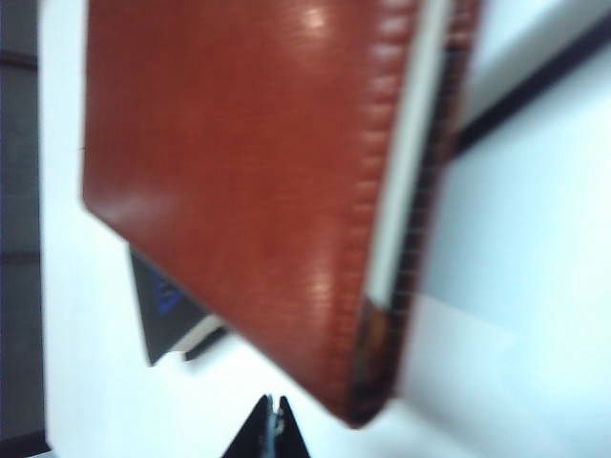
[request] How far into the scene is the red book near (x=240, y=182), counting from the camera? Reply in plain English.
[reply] About 10.6 centimetres from the camera.
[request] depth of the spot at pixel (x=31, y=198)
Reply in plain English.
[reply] The depth is 257.4 centimetres.
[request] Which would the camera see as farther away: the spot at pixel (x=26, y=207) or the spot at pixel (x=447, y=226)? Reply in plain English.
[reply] The spot at pixel (x=26, y=207) is the farther one.
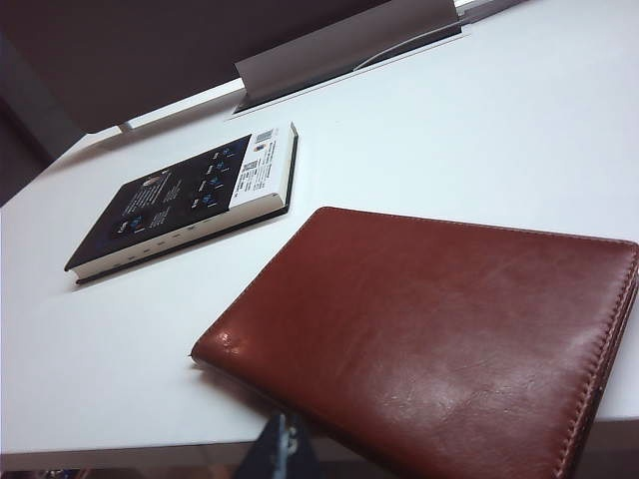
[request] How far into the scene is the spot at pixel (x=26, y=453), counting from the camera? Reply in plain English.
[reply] About 30.8 centimetres from the camera.
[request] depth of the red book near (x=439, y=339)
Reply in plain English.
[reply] The depth is 21.9 centimetres.
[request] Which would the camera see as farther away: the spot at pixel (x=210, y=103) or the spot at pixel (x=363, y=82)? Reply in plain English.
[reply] The spot at pixel (x=210, y=103) is the farther one.
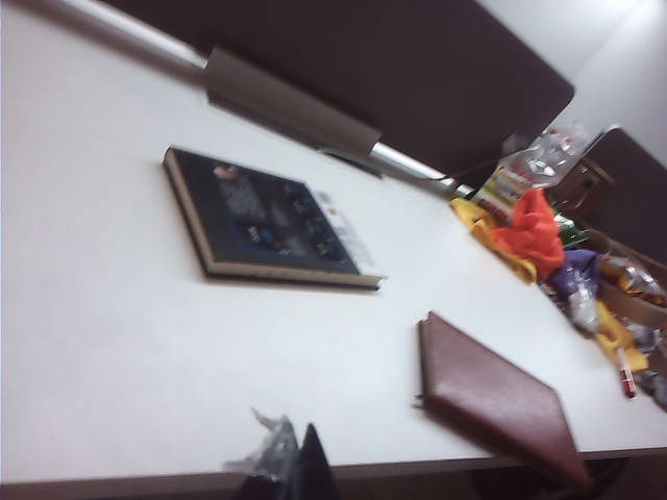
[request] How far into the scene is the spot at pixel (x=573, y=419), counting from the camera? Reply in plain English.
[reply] About 66.6 centimetres from the camera.
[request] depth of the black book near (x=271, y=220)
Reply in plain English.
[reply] The depth is 53.6 centimetres.
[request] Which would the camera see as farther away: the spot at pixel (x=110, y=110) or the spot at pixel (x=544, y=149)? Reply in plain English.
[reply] The spot at pixel (x=544, y=149) is the farther one.
